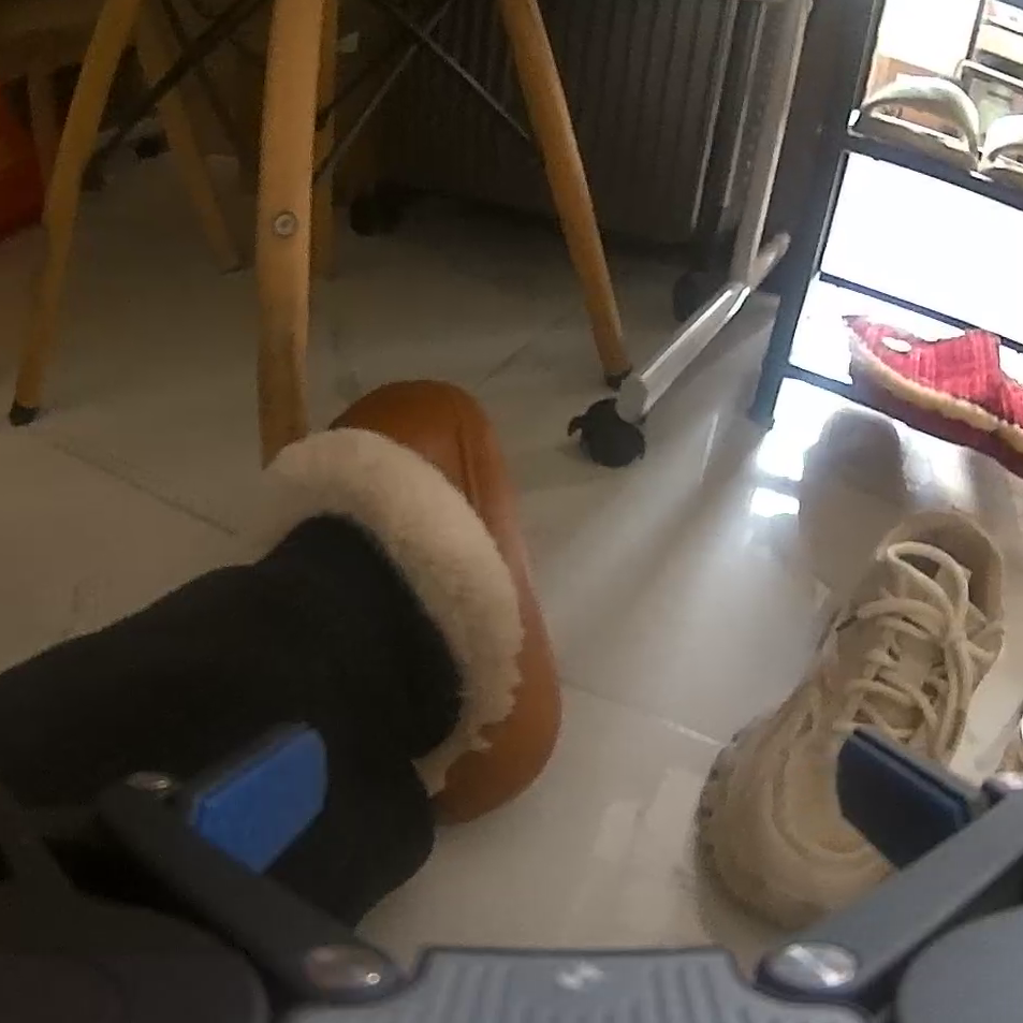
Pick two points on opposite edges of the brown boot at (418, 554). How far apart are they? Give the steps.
Actual size ≈ 17.1 cm
Edge pixels: (331, 429), (552, 746)
Size in pixels = √((552 − 331)² + (746 − 429)²) = 386 px
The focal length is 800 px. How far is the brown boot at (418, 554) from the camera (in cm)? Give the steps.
Depth = focal length × actual size ÷ size in pixels = 800 × 17.1 ÷ 386 = 35.4 cm
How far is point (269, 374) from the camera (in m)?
0.371
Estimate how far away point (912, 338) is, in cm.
64.6
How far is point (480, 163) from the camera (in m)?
0.804
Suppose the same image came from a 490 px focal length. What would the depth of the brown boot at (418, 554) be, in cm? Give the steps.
Depth = focal length × actual size ÷ size in pixels = 490 × 17.1 ÷ 386 = 21.7 cm
